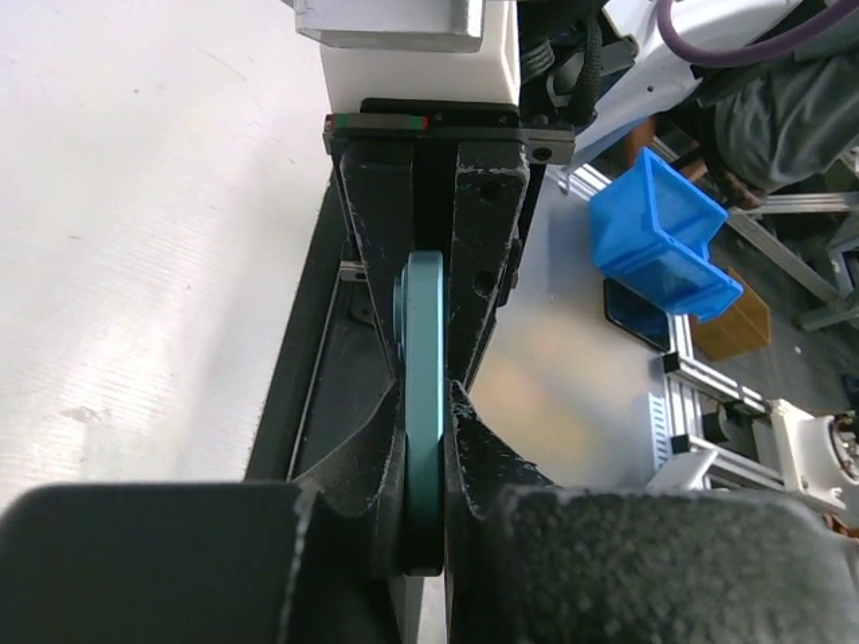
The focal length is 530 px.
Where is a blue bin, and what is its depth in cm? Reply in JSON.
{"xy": [654, 224], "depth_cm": 66.8}
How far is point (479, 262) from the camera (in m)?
0.176
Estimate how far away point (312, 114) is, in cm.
55.5
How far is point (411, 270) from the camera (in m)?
0.116
